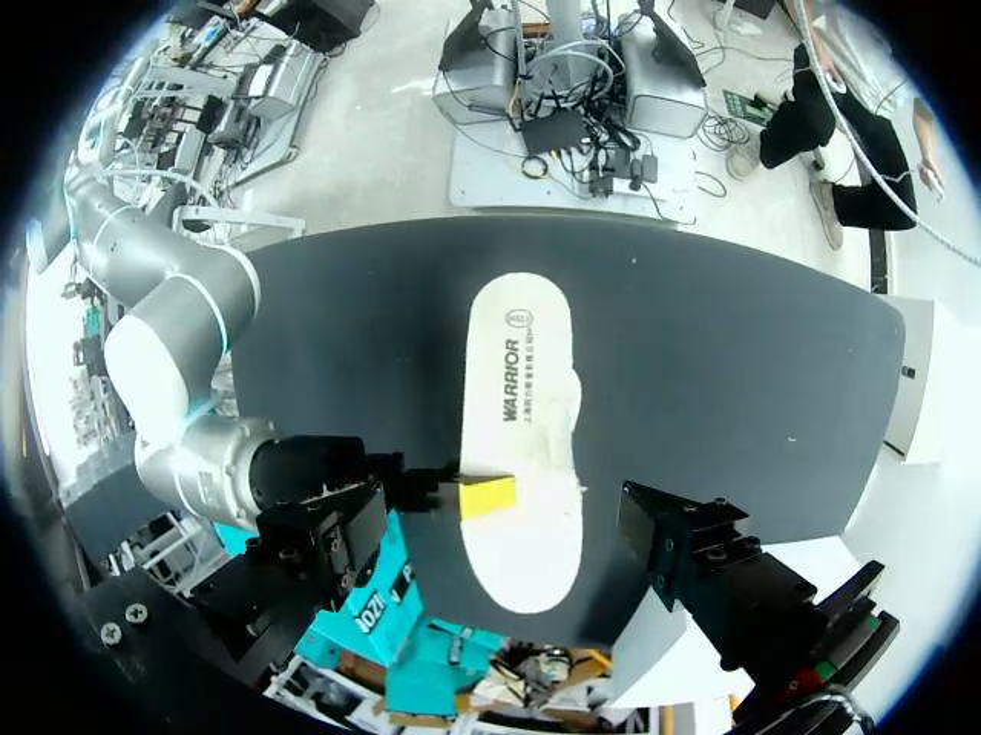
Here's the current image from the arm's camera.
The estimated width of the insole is 7.0 cm.
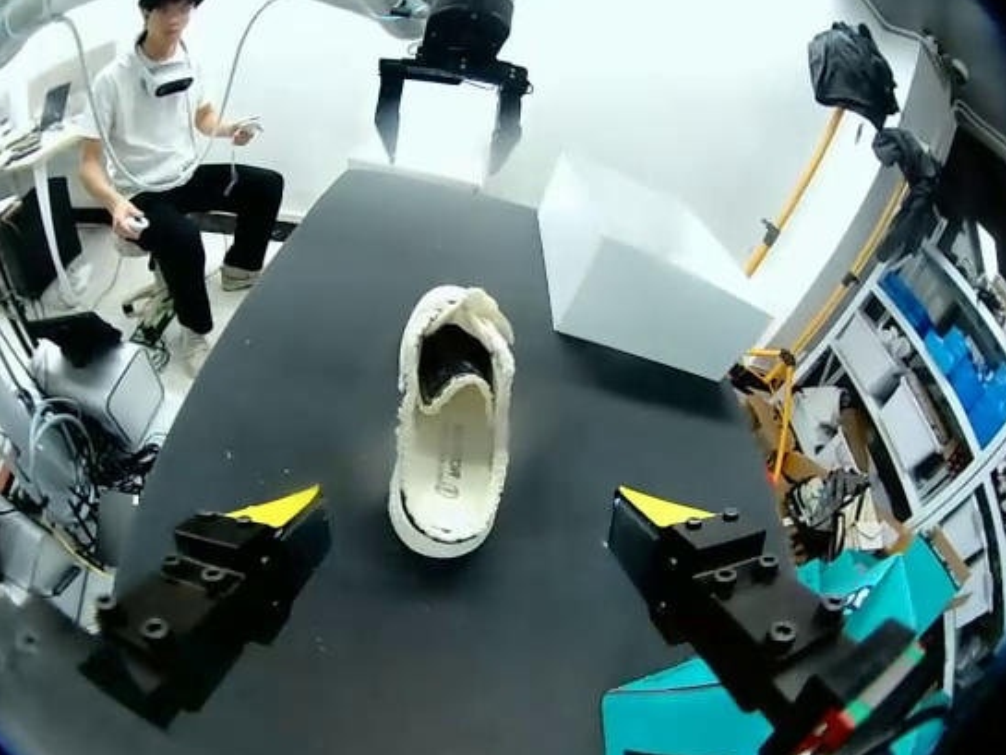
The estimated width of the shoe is 7.7 cm.
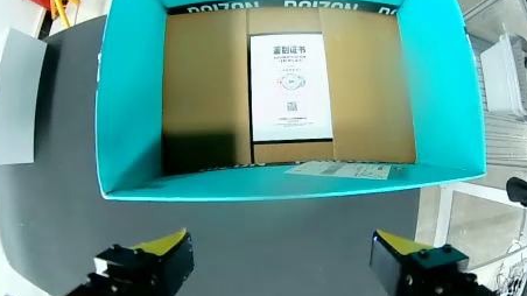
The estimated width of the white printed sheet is 11.3 cm.
